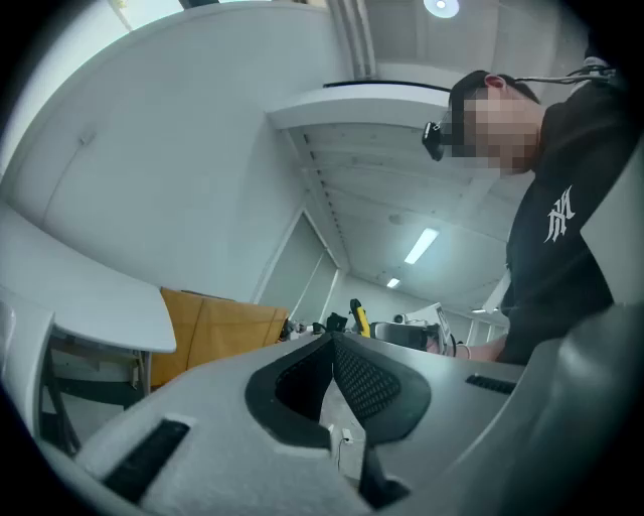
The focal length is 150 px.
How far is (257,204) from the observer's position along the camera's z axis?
53.42 inches

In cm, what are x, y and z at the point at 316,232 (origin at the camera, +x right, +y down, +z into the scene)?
(-11.5, -42.1, 249.2)

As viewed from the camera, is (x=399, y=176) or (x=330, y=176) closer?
(x=399, y=176)

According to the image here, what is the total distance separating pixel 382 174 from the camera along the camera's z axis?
5.347 feet

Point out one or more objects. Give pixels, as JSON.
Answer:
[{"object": "knife", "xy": [359, 314]}]

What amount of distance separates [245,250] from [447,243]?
294.0cm

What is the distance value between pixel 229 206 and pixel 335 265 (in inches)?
102.96

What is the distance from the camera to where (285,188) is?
159.2cm

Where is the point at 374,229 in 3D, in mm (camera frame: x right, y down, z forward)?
(952, -527, 2709)

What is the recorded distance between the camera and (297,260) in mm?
2299

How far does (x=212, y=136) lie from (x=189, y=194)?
1.571 feet

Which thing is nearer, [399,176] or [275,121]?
[275,121]

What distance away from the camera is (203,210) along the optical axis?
96.1 centimetres

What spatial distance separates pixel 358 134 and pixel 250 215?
1.35 meters

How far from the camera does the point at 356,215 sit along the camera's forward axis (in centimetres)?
257.7

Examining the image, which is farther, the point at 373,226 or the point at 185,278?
the point at 373,226

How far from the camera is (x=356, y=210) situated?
8.085 ft

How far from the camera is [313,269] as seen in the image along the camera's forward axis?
2.75 meters
